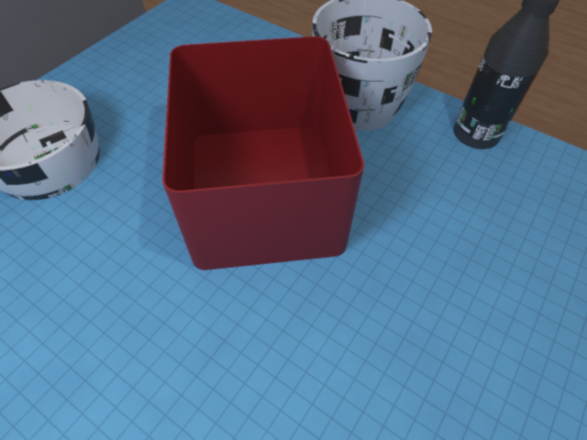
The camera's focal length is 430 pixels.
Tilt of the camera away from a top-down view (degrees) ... 35°
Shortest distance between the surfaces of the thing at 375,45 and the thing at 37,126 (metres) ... 0.26 meters
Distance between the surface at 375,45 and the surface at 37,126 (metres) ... 0.43 meters
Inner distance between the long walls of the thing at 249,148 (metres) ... 0.15 meters
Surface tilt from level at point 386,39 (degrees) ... 83°
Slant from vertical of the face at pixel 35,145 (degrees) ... 90°
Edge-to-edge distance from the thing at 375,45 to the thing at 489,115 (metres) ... 0.06 meters
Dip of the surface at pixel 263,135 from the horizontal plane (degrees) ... 1°
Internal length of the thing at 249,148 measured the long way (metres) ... 0.19 meters
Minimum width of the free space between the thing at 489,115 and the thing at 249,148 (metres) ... 0.16 meters
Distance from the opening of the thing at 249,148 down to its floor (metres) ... 0.12 meters
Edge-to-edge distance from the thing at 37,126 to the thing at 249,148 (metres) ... 0.10 meters
